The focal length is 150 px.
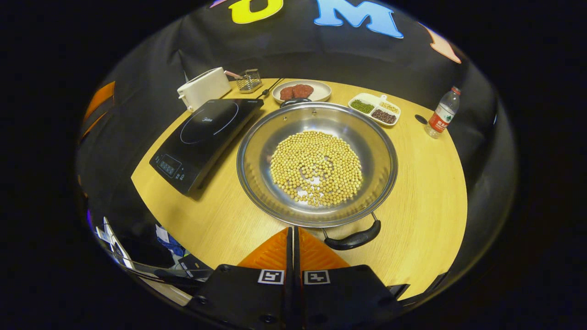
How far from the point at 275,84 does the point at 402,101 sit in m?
0.57

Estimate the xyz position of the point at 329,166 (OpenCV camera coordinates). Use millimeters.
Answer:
(64, -4, 271)

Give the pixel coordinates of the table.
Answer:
[426,196]

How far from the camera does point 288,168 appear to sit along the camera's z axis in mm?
276

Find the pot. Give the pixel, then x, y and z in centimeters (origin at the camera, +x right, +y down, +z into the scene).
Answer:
(316,163), at (4.1, -1.1, 27.7)

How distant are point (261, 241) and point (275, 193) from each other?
10.1 centimetres

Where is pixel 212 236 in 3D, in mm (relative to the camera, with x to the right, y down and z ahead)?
(-159, 149, 226)

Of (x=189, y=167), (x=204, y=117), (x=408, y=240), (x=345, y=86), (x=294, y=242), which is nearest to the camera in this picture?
(x=294, y=242)

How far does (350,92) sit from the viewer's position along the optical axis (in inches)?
18.93

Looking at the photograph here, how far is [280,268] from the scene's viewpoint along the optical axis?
0.07 metres

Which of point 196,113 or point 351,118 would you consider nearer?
point 351,118

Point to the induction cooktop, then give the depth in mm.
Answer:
(207, 137), 306 mm

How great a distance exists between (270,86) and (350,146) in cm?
46.1

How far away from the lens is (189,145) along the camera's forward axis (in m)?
0.30

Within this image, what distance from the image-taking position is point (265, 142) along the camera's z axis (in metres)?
0.29

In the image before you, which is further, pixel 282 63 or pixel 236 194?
pixel 282 63

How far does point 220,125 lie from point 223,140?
0.234ft

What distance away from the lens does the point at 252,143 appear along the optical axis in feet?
0.85

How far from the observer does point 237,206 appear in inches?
10.25

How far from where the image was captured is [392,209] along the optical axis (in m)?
0.22
